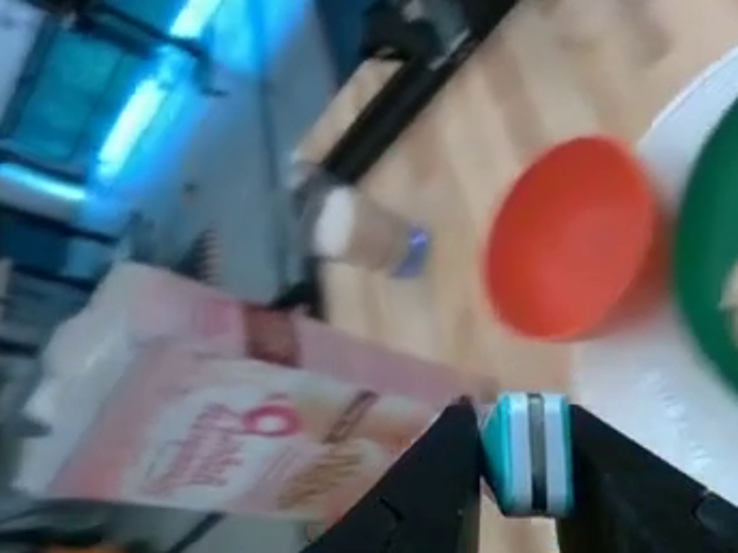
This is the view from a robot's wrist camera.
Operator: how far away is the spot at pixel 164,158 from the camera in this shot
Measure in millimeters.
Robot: ~4676 mm
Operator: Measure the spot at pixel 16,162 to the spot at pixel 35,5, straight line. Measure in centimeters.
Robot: ~92.0 cm
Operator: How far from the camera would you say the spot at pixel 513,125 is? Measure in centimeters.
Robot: ~67.8 cm
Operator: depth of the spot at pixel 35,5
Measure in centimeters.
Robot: ~405.7 cm
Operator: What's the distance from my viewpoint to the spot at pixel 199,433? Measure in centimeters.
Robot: ~49.7 cm
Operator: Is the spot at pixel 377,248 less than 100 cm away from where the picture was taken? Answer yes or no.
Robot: Yes
